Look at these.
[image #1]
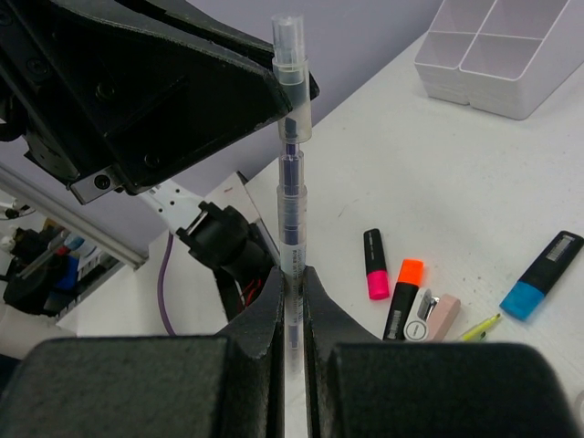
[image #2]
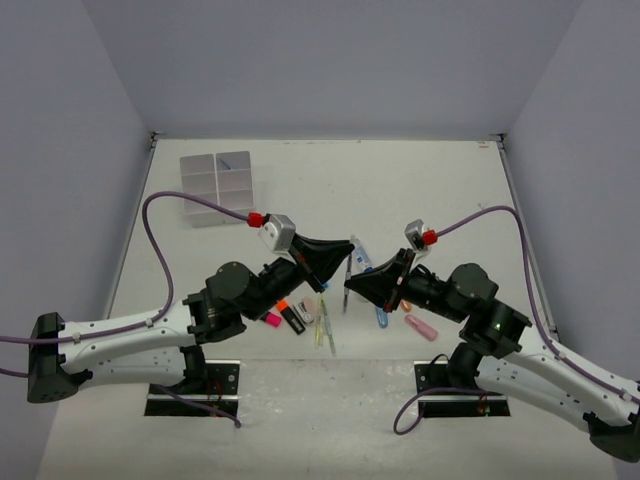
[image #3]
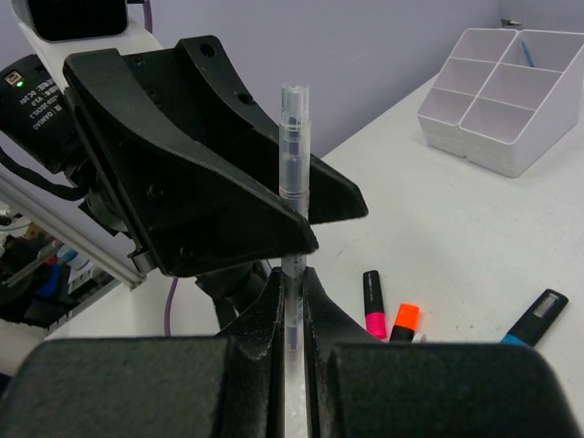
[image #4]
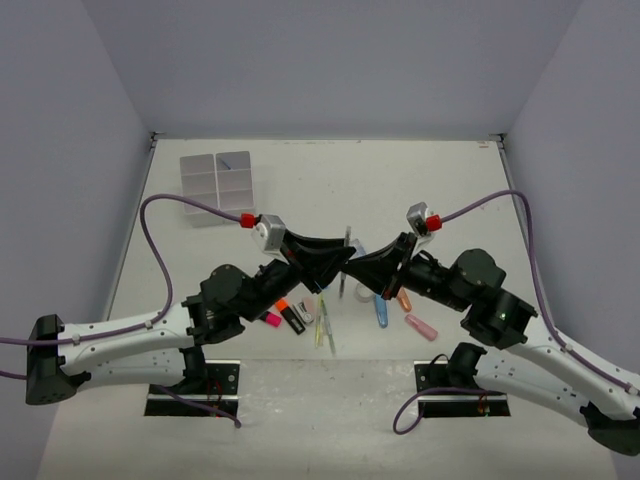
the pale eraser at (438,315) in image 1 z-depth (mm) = 373
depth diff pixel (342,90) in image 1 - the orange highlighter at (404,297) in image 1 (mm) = 377
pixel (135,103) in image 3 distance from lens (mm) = 136
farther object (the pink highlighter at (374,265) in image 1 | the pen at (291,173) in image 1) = pink highlighter
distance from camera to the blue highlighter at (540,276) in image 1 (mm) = 349
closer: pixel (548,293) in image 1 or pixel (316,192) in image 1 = pixel (548,293) in image 1
